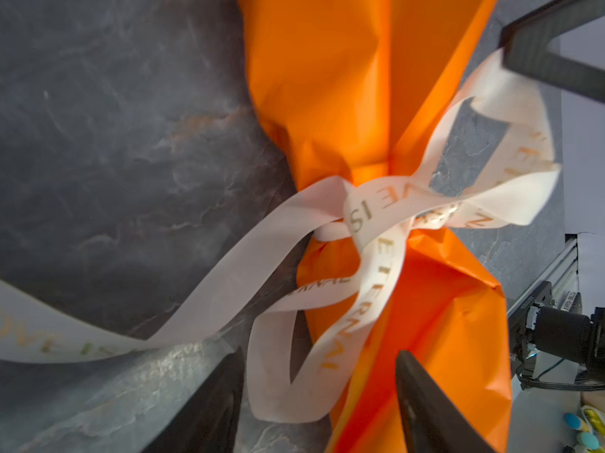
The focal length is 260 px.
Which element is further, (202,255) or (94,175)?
(202,255)

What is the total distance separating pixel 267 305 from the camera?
0.520ft

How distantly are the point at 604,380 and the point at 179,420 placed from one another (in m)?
0.480

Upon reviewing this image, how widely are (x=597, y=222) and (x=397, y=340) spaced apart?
0.688 meters

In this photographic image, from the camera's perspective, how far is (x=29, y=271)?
0.105 metres

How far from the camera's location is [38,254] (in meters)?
0.106

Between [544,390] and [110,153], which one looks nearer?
[110,153]

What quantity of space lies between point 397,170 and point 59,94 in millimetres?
147

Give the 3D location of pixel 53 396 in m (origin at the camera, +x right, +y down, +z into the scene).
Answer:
(-0.102, 0.065, 0.111)

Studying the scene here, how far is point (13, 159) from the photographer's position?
0.102m

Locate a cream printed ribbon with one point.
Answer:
(378, 203)

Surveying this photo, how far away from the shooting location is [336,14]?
3.80 inches

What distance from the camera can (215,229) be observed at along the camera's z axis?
14.1cm

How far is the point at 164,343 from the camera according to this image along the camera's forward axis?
13.1 cm

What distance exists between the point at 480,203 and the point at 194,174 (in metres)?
0.138

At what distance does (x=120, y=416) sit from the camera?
12.3 cm

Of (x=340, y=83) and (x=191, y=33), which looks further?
(x=191, y=33)

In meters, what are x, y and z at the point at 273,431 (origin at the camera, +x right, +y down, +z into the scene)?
(-0.018, 0.120, 0.164)
